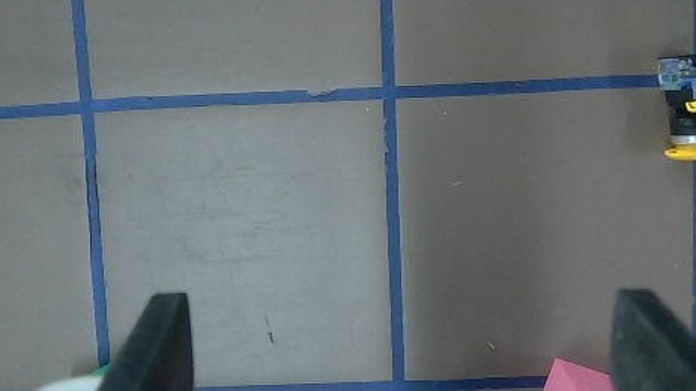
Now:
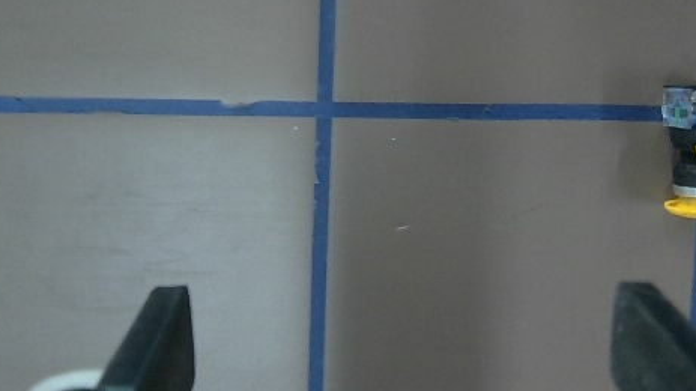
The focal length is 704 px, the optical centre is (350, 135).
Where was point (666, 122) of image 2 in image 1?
[662, 87]
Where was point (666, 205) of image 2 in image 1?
[667, 152]
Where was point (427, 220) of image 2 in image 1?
[476, 175]
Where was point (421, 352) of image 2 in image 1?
[477, 281]
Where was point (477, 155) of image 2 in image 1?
[512, 121]
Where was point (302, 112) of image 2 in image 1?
[372, 95]
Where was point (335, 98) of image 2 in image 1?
[397, 83]
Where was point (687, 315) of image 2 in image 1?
[689, 239]
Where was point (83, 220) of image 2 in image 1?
[205, 191]
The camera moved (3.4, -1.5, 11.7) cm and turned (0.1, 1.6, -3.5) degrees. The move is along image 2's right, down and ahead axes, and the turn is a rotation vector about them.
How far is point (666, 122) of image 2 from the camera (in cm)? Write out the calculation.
In image 1: (662, 87)
Lens distortion: small
With the camera's turn undone = (662, 87) rotated by (-0.1, -1.6, 3.5) degrees = (641, 107)
Parallax in x = 641 − 666 = -25 px
Pixels from centre = 641 − 350 = 291 px
Depth = (focal length × move right − pixels from centre × move ahead) / parallax = (704 × 3.4 − 291 × 11.7) / (-25) = (2393.6 − 3404.7) / (-25) = -1011.1 / (-25) = 40.4 cm
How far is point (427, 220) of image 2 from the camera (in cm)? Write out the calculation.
In image 1: (476, 175)
Lens distortion: small
With the camera's turn undone = (476, 175) rotated by (-0.1, -1.6, 3.5) degrees = (453, 183)
Parallax in y = 183 − 220 = -37 px
Pixels from centre = 183 − 135 = 48 px
Depth = (focal length × move down − pixels from centre × move ahead) / parallax = (704 × (-1.5) − 48 × 11.7) / (-37) = (-1056 − 561.6) / (-37) = -1617.6 / (-37) = 43.7 cm
